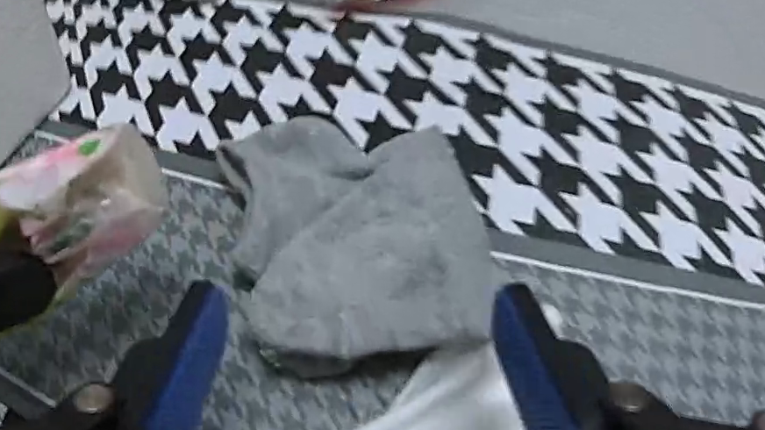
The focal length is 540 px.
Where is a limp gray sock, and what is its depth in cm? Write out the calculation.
Pixel: (358, 249)
Endpoints: (233, 263), (479, 212)
Apparent size = sqrt((479 - 233)^2 + (263 - 212)^2) = 251 px
Real size: about 8.1 cm
Distance = focal length * real size / apparent size = 540 * 8.1 / 251 = 17.4 cm
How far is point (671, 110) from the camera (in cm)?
23.4
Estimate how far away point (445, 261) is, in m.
0.159
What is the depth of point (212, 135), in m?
0.225
